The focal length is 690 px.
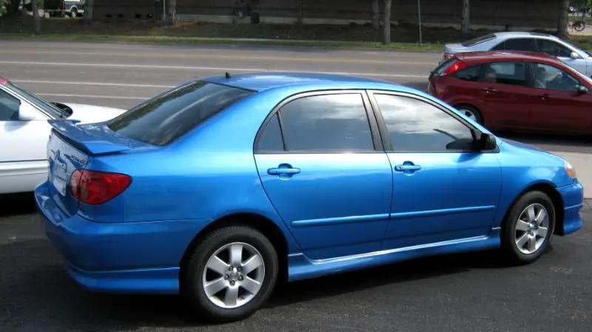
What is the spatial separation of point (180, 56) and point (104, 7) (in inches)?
1189

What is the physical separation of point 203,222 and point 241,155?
0.50 meters

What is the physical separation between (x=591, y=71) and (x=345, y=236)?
1377 cm

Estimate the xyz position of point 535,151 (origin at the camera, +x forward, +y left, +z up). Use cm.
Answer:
(587, -204, 12)

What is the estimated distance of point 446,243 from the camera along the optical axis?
5.36m

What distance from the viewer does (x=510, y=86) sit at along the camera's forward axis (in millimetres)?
12000

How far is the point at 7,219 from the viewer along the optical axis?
6.80m

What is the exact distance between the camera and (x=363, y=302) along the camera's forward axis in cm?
493

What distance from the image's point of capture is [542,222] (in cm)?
587

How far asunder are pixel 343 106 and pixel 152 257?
1766 millimetres

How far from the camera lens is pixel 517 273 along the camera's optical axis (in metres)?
5.67

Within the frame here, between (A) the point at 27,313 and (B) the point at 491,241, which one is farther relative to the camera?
(B) the point at 491,241

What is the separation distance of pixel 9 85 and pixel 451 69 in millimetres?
7955

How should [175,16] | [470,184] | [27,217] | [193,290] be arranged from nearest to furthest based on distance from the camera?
[193,290]
[470,184]
[27,217]
[175,16]

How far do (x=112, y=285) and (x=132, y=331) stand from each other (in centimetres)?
36

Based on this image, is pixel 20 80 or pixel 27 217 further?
pixel 20 80

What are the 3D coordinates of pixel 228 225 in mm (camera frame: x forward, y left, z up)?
(4418, 434, -380)

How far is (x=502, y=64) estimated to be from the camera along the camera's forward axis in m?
12.1

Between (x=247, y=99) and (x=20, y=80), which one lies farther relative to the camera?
(x=20, y=80)

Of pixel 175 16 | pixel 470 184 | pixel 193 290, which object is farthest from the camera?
pixel 175 16

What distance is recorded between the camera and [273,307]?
4.81 meters

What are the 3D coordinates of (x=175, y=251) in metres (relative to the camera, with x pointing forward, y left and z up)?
(4.23, 0.74, -0.52)

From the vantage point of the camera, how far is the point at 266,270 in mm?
4562
